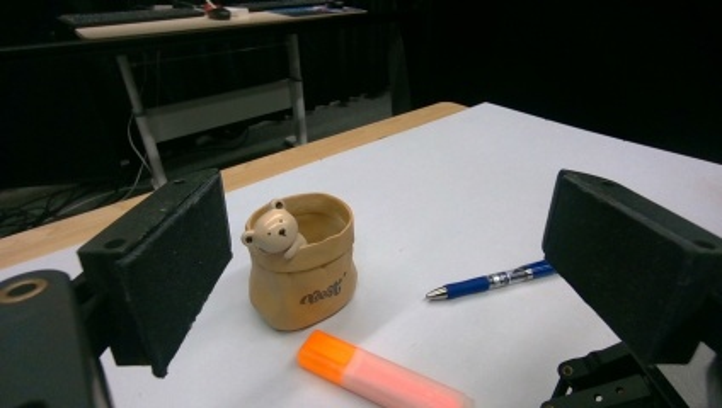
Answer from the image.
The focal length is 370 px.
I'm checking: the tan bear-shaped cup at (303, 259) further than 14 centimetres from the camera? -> yes
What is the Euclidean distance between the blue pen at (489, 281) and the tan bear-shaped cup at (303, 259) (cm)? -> Close to 16.2 centimetres.
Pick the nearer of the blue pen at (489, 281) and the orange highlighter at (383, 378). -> The orange highlighter is in front.
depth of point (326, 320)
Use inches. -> That's 11.4 inches.
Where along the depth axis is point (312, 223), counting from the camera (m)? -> Around 0.310 metres.
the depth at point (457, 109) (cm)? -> I'd estimate 74.7 centimetres.
